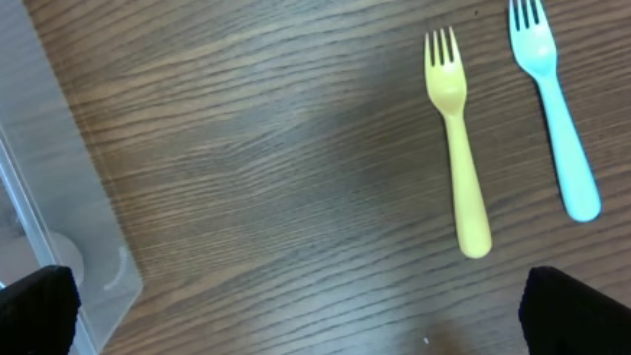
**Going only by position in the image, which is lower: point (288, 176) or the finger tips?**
The finger tips

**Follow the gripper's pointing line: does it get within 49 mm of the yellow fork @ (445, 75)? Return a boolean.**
False

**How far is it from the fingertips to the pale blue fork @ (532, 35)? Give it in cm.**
26.9 cm

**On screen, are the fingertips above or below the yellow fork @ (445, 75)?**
Below

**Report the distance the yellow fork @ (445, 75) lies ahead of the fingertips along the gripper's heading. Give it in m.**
0.223 m

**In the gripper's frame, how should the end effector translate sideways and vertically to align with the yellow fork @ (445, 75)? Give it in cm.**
10.0 cm to the right, then 2.9 cm down

